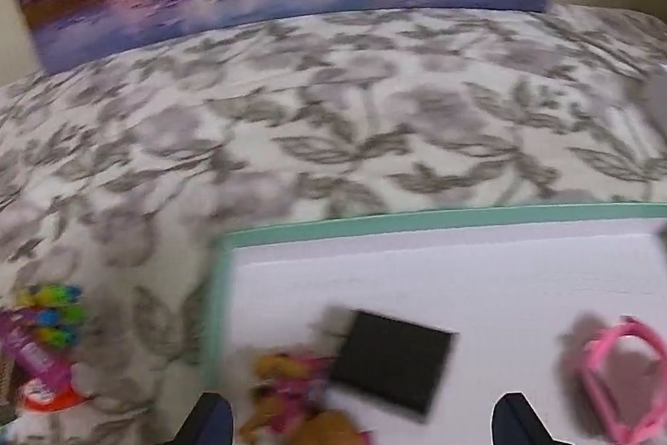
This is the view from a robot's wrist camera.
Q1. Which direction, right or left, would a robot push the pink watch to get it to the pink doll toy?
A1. left

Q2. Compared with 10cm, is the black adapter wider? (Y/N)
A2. N

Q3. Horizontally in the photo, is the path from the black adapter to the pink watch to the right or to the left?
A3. right

